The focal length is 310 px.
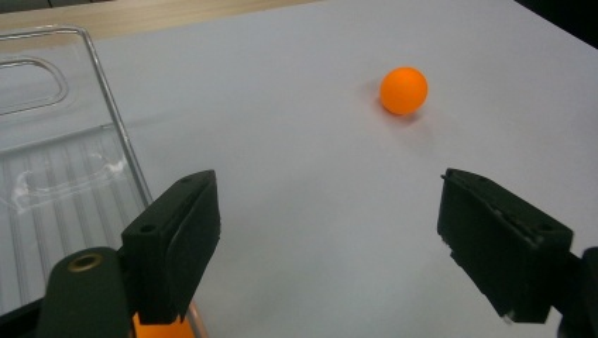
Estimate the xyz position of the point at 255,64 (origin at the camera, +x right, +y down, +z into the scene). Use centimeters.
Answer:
(-4.0, -9.8, 28.4)

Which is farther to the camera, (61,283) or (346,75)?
(346,75)

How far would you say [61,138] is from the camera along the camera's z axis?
20.4cm

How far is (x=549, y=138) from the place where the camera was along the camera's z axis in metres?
0.293

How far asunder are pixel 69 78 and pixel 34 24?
0.116 m

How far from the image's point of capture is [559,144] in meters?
0.290

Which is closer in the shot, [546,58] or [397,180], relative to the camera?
[397,180]

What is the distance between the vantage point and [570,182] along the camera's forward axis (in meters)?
0.262

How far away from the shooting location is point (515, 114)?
30.6cm

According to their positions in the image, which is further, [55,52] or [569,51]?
[569,51]

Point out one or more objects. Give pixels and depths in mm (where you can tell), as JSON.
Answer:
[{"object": "orange ball", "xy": [405, 92], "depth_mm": 251}, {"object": "clear plastic box", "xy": [79, 103]}]

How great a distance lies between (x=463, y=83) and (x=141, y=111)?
0.311 m

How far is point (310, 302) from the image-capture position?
0.172m

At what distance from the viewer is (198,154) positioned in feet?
0.711

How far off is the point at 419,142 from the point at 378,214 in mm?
86

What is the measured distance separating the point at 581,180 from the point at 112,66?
41.3 centimetres

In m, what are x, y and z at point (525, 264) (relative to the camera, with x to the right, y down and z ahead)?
(0.047, 0.020, 0.064)

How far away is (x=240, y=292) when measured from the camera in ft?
0.552
